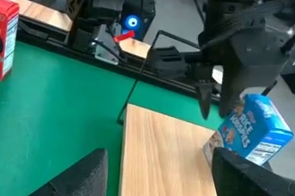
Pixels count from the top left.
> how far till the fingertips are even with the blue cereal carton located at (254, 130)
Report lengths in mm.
233mm.
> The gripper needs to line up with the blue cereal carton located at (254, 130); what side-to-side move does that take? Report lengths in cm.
13.6cm to the right.
